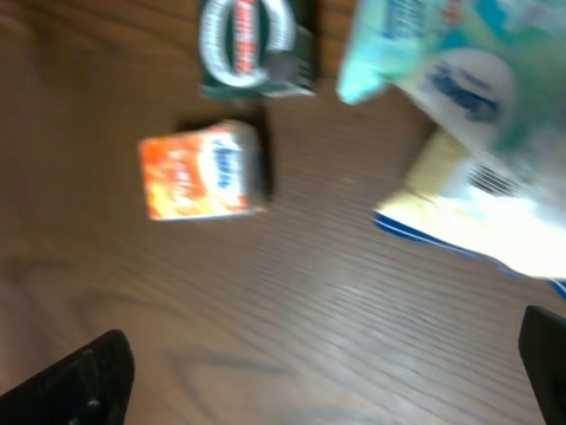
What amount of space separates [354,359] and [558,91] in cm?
17.4

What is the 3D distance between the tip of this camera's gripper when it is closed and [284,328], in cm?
15.5

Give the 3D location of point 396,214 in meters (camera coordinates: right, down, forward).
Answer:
(0.049, 0.001, 0.161)

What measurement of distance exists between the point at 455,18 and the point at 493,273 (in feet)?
0.393

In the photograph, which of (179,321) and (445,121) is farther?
(179,321)

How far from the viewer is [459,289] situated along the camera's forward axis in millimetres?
190

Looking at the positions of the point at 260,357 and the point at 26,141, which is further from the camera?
the point at 26,141

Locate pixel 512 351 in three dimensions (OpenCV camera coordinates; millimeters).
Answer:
(114, 69, 181)

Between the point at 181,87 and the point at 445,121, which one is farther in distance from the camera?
the point at 181,87

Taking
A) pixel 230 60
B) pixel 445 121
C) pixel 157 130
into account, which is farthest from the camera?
pixel 157 130

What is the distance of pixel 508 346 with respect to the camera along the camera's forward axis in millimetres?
182

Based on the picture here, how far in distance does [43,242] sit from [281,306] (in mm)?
244

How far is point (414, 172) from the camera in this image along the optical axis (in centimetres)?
15.8

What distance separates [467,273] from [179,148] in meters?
0.174

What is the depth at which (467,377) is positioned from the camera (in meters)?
0.193

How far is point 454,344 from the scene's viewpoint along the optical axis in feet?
0.638

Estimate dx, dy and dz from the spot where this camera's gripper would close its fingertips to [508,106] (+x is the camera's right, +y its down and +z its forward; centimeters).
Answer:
(6.2, -6.7, 1.7)

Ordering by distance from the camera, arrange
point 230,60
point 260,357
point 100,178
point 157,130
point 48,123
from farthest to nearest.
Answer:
point 48,123
point 100,178
point 157,130
point 260,357
point 230,60

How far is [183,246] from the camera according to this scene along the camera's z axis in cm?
27.8

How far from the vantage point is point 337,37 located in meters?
0.206

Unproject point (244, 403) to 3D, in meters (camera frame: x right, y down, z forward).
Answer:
(-0.026, 0.132, 0.267)

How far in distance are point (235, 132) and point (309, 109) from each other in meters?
0.044

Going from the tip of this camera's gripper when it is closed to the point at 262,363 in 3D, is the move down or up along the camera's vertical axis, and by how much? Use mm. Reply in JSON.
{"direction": "down", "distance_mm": 65}

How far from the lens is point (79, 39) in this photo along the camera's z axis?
1.001 feet

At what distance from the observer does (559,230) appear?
5.03 inches

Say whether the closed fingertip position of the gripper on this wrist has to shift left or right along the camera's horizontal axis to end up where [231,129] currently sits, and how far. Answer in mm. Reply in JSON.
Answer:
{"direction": "left", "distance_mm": 35}

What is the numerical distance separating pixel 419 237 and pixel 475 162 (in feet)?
0.132
